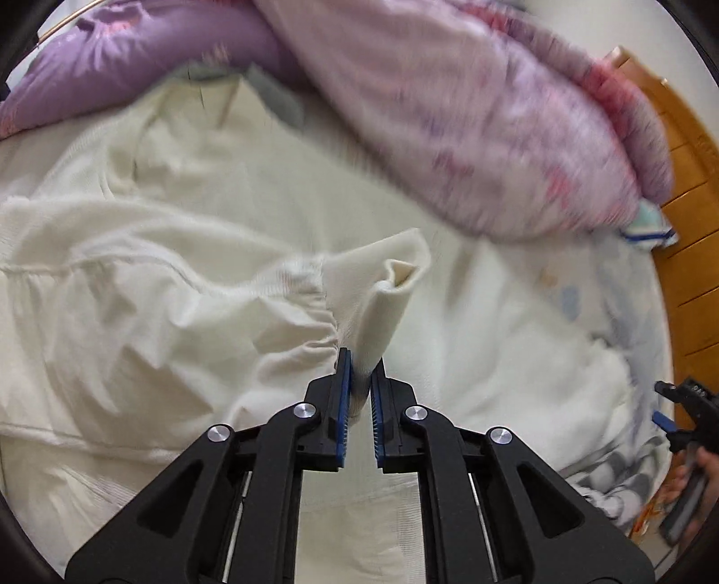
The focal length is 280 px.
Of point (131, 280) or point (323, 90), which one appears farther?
point (323, 90)

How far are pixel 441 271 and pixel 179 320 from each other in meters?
0.211

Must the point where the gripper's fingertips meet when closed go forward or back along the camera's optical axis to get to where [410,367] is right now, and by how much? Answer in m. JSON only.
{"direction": "forward", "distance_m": 0.074}

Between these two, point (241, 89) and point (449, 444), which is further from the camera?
point (241, 89)

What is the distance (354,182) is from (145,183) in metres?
0.183

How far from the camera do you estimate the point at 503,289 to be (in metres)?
0.264

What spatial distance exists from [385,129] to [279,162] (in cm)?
11.6

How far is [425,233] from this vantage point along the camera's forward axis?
253 mm

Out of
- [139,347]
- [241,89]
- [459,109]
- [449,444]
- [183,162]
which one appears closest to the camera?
[449,444]

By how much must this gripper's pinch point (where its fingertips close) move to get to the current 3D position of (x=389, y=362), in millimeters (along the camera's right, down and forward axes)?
(24, 19, 71)

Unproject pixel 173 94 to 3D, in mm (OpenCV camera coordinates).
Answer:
(-183, -195, 175)

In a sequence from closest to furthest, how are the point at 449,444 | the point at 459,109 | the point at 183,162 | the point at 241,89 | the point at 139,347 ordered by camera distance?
the point at 449,444 < the point at 139,347 < the point at 183,162 < the point at 241,89 < the point at 459,109

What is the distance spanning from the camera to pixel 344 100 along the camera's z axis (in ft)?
0.792

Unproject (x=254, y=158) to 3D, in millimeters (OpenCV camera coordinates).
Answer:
(-79, -101, 184)

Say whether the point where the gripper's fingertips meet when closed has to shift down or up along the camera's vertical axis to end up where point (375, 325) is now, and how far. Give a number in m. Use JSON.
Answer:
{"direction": "up", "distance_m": 0.022}

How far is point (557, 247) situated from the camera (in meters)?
0.331

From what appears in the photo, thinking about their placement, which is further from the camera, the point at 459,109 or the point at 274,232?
the point at 459,109

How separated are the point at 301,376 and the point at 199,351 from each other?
0.059m

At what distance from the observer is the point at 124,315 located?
0.372 ft

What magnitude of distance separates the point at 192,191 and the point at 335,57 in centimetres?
20.6

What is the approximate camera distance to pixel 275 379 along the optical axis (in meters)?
0.146

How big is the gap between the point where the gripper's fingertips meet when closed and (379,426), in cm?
5.5

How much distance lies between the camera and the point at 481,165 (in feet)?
0.803

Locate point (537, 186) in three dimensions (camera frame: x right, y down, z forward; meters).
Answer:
(0.201, -0.117, 0.249)

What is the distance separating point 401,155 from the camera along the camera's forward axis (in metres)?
0.253

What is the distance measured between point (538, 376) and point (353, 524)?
23.0cm

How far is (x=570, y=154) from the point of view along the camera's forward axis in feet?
0.804
